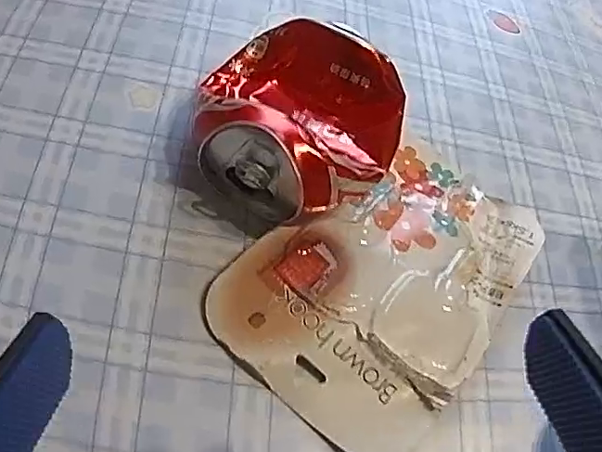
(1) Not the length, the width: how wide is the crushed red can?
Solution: approx. 106 mm
